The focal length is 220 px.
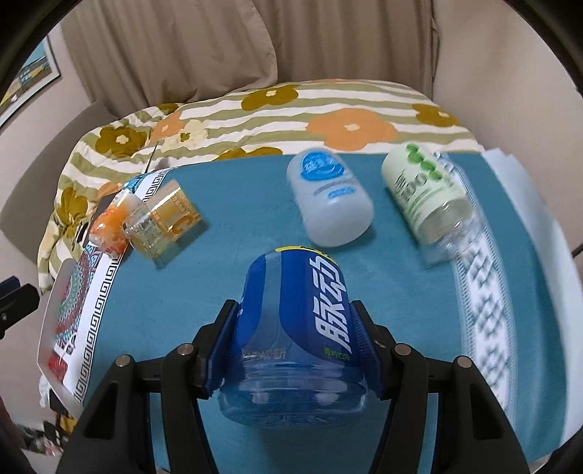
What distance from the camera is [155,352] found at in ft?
0.552

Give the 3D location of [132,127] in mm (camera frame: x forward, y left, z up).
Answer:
(908, 926, 699)

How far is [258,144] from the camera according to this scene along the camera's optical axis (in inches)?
25.44

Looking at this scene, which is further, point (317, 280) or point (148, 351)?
point (148, 351)

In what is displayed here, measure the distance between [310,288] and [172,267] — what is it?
18.2cm

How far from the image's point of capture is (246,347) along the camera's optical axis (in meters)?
0.080

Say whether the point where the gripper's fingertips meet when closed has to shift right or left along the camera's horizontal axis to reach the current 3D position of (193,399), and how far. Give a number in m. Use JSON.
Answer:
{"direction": "left", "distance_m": 0.031}

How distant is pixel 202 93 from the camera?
1.073 metres

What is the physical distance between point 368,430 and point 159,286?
23.5cm

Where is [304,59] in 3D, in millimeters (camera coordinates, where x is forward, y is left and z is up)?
(909, -68, 1043)

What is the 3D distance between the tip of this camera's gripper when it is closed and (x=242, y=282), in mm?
82

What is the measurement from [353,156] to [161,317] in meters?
0.299

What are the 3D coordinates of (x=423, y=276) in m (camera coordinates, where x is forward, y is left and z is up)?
(0.171, -0.115, -0.025)

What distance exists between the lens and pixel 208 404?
0.139 meters

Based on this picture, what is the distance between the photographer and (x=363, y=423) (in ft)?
0.387

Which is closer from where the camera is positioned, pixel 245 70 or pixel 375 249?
pixel 375 249

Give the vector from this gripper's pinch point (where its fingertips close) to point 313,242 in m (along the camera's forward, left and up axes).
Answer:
(0.056, -0.016, 0.041)

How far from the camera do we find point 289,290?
9.4cm

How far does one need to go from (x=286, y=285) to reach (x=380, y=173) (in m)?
0.214

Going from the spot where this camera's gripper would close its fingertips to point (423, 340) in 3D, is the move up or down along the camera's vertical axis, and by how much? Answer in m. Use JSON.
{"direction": "down", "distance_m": 0.036}

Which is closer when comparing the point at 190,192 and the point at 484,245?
the point at 484,245

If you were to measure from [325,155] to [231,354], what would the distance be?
167mm

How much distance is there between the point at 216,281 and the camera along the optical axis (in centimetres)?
20.0

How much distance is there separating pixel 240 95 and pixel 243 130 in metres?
0.361

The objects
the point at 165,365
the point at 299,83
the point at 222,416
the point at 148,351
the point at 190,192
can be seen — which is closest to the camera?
the point at 165,365

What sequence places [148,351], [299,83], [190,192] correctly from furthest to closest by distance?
[299,83] → [190,192] → [148,351]

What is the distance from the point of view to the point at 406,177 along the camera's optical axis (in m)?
0.171
